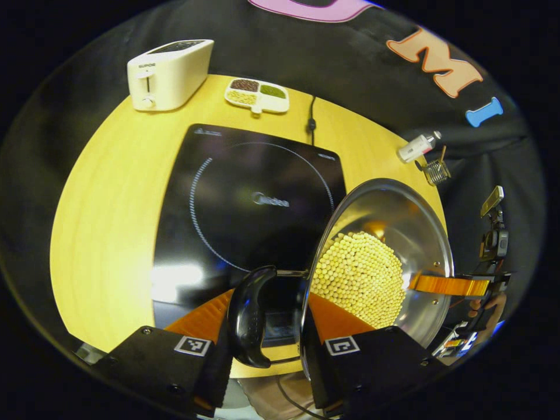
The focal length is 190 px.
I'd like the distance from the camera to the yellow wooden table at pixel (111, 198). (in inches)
7.9 in.
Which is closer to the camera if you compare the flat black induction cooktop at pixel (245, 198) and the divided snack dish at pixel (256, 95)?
The flat black induction cooktop.
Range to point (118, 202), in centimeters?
20.4 cm.
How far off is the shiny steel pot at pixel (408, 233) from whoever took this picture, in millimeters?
209 mm.
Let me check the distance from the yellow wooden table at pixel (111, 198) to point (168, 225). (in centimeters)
13.3 cm.
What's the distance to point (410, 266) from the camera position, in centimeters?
21.1 cm.
